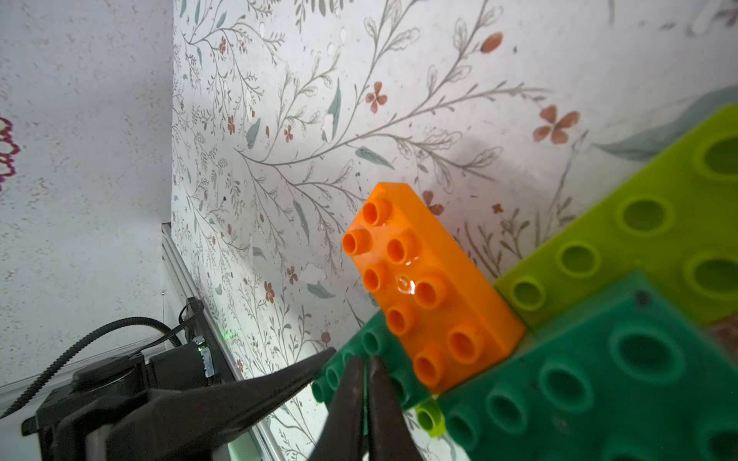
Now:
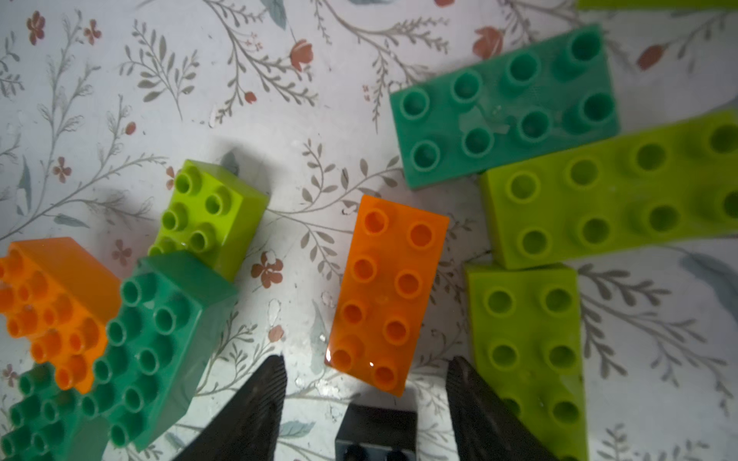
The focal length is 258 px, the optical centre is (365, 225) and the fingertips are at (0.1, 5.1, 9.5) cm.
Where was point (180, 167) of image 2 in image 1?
[571, 106]
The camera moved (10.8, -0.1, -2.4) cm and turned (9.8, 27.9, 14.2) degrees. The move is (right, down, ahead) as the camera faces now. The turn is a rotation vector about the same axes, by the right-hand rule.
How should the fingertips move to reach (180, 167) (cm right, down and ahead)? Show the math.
Match in image 1: (571, 106)
Lens distortion: small
Without the rotation = (571, 106) rotated by (-9.8, -27.9, -14.2) degrees = (388, 151)
Shift in x = 388 - 180 = 208 px
Pixels from centre = 388 - 365 = 23 px
Depth = (focal length × move right - pixels from centre × move ahead) / shift = (258 × 10.8 - 23 × (-2.4)) / 208 = (2786.4 - (-55.2)) / 208 = 2841.6 / 208 = 13.7 cm
Right of the camera ≈ -9.9 cm
Down from the camera ≈ -2.9 cm
Offset = (right, down, depth) - fingertips = (-9.9, -2.9, 13.7) - (0.1, 5.1, 9.5) = (-10.0, -8.0, 4.2) cm
Would the fingertips close on that exact spot? no
